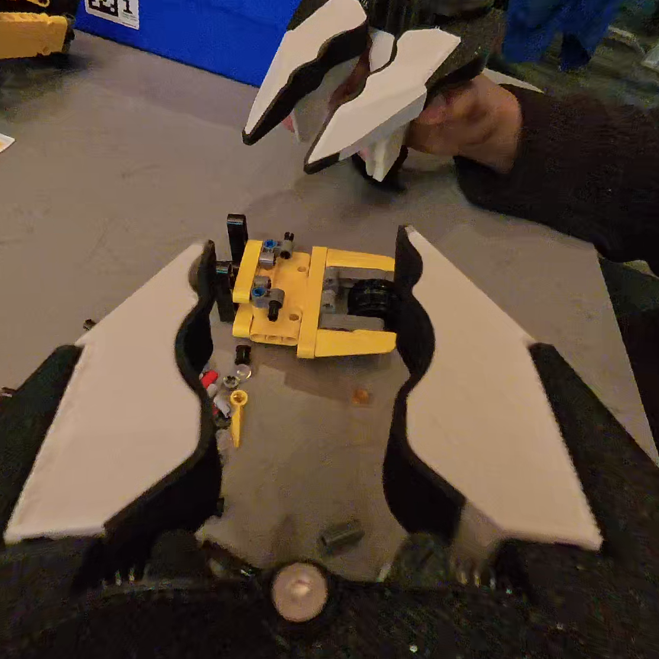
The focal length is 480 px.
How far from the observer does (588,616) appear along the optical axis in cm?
5.8

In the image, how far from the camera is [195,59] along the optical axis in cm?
35.2

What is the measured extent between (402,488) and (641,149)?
14.16 inches

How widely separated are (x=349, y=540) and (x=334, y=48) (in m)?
0.220

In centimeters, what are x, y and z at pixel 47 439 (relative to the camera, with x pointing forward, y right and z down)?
(7.3, -4.4, 1.7)

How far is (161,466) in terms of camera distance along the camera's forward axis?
7.0 centimetres

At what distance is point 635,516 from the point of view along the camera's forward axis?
0.068m

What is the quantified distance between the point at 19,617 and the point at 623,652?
0.216 feet

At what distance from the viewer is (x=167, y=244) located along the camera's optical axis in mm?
252

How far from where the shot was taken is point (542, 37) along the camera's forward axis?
1.638m

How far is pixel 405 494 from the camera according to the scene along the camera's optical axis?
0.076 metres

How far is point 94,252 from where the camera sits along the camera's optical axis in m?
0.235

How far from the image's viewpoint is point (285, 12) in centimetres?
31.4

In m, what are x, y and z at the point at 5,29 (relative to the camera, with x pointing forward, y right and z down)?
(0.247, -0.185, -0.171)

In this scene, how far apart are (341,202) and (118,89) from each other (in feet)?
0.582

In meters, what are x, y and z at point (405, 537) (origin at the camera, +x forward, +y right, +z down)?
(0.205, 0.030, 0.084)
